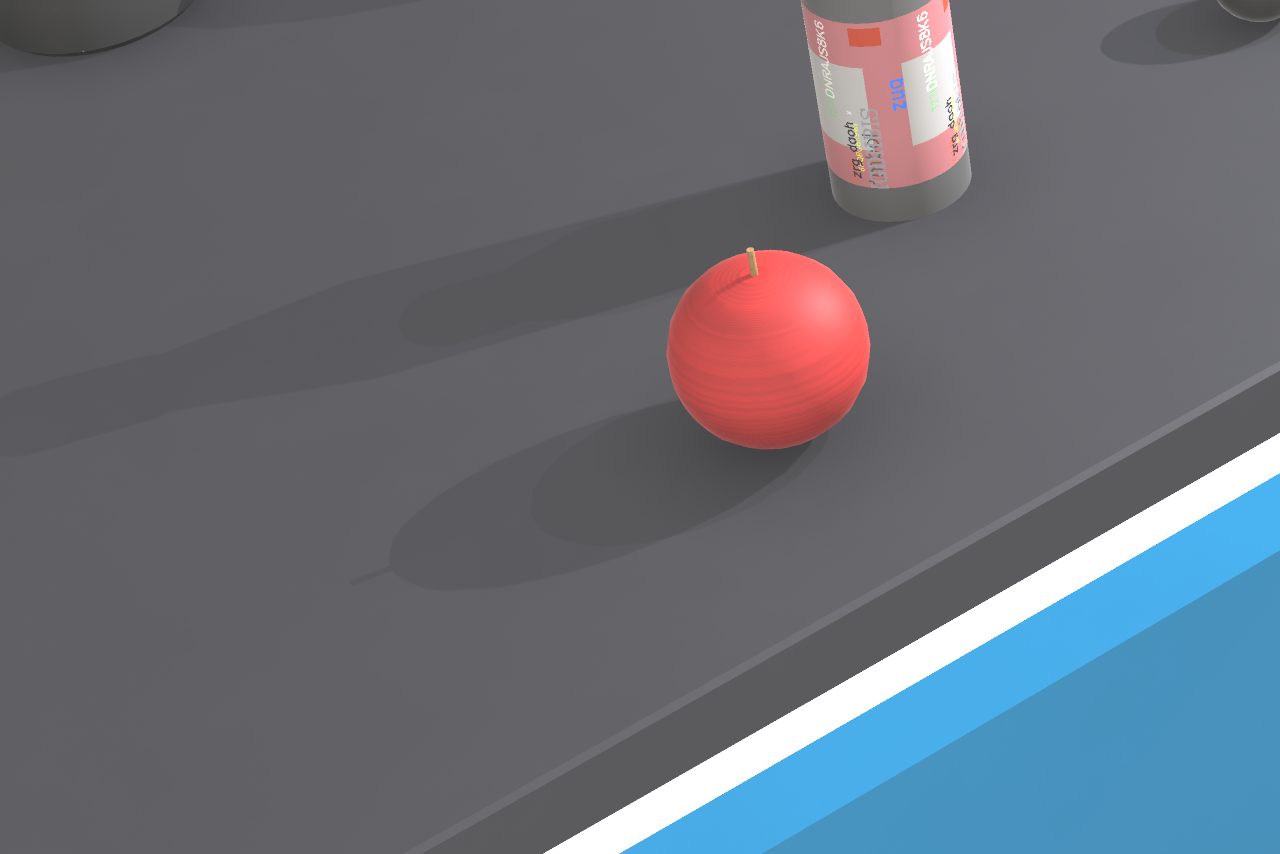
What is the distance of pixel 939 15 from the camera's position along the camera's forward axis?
4.049 feet

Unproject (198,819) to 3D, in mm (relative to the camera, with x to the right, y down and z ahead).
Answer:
(-137, 122, 1085)

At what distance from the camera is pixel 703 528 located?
1.155m

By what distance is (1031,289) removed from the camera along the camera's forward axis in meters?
1.228

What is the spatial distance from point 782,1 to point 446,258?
7.83 inches

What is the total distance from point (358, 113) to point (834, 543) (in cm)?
35.3

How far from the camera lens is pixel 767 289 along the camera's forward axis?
1.148m

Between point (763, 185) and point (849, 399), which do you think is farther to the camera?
point (763, 185)

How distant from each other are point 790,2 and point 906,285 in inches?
8.15

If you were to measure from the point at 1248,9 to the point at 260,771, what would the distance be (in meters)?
0.493

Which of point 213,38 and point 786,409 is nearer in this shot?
point 786,409

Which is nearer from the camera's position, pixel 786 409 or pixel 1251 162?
pixel 786 409

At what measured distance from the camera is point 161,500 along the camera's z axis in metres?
1.216

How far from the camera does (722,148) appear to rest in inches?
52.42

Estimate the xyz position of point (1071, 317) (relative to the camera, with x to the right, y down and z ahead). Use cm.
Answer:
(15.0, -3.8, 121.1)

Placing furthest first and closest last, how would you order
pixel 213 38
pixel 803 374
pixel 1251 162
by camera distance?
1. pixel 213 38
2. pixel 1251 162
3. pixel 803 374

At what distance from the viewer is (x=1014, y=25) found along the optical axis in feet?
4.479

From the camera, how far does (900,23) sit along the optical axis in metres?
1.224

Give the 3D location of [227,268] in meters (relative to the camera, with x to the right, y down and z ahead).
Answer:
(-0.157, -0.060, 1.324)

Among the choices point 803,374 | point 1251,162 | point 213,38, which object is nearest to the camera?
point 803,374

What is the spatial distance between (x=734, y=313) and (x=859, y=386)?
52mm

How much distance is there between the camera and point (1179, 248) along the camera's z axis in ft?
4.043
